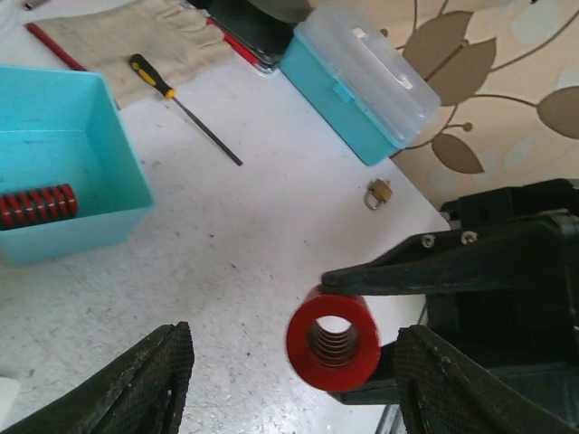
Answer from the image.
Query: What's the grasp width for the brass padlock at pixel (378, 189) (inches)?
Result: around 1.5 inches
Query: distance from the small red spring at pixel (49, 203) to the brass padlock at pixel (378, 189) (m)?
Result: around 0.456 meters
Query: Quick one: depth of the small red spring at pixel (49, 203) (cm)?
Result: around 27.5 centimeters
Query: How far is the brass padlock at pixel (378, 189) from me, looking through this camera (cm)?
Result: around 58.5 centimeters
